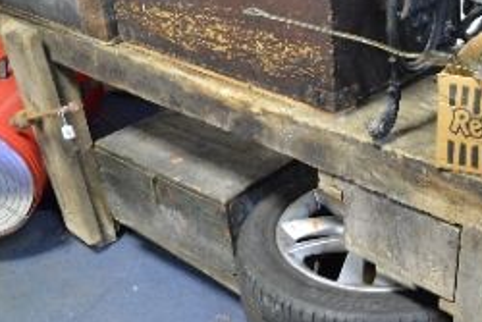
(1) how far is the wooden crate located at x=187, y=186 from the car tire located at x=336, y=317 in real life
Use m.
Solution: 0.70 m
(2) Looking at this photo, is the car tire or the wooden crate located at x=187, y=186 farther from where the picture was taken?
Solution: the wooden crate
